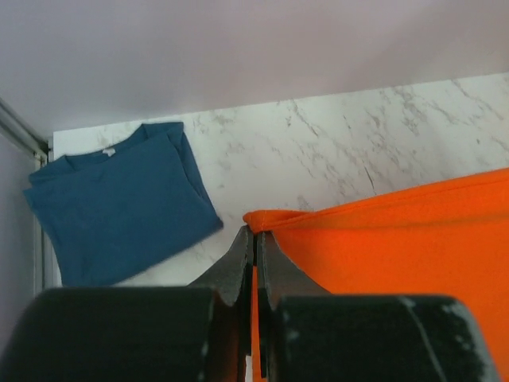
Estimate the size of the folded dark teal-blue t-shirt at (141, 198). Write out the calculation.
Real span: about 25.6 cm
Opposite edges: (48, 236), (199, 175)
Span in the image = sqrt((199 - 48)^2 + (236 - 175)^2) = 163 px
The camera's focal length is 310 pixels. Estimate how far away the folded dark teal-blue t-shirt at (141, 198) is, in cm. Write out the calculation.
Distance from the camera = focal length * real span / span in the image = 310 * 25.6 / 163 = 48.7 cm
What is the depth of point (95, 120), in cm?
58.4
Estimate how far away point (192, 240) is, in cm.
51.4
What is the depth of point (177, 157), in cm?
56.3
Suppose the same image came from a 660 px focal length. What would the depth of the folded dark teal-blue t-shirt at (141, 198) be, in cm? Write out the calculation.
Distance from the camera = focal length * real span / span in the image = 660 * 25.6 / 163 = 103.7 cm
